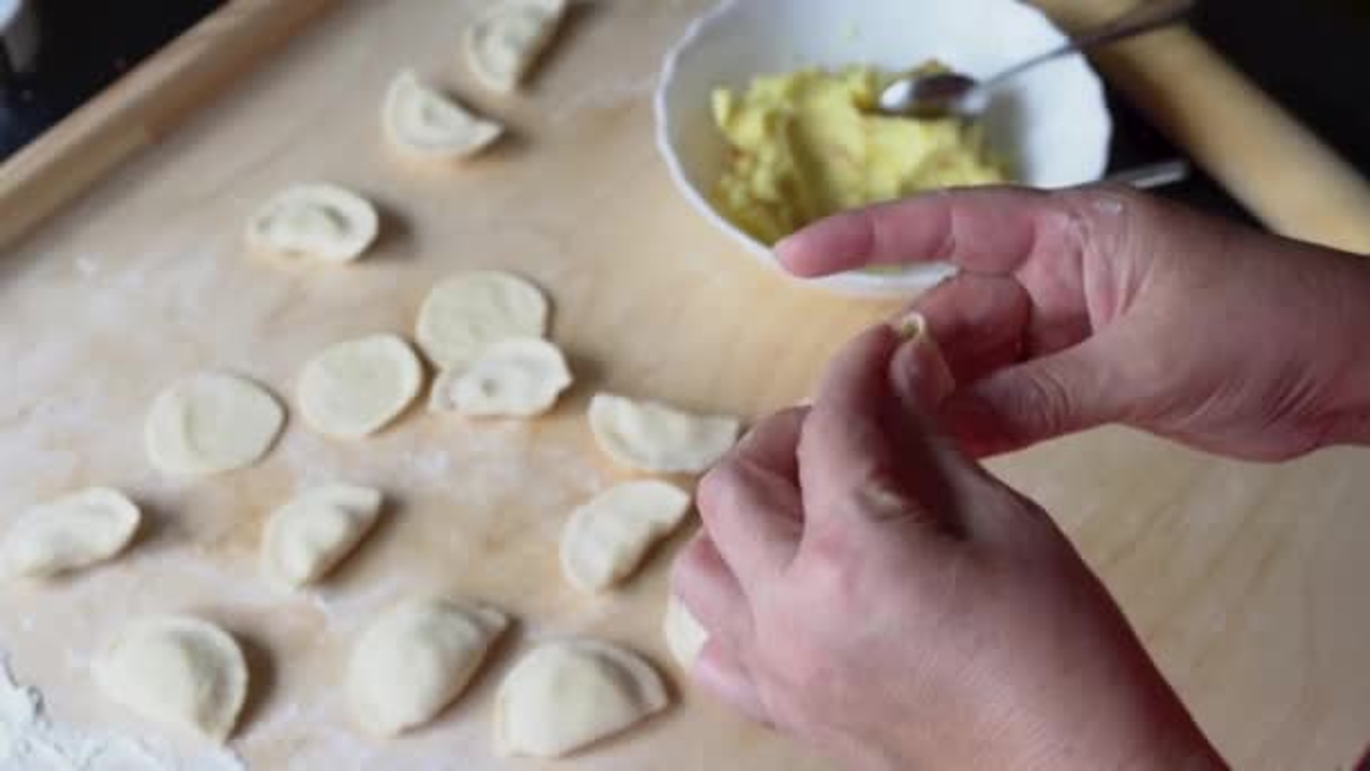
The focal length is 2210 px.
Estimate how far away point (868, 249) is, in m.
0.668
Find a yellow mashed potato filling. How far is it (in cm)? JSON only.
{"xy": [834, 149], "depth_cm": 82.6}
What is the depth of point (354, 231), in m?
0.812
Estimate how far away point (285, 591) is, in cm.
72.3
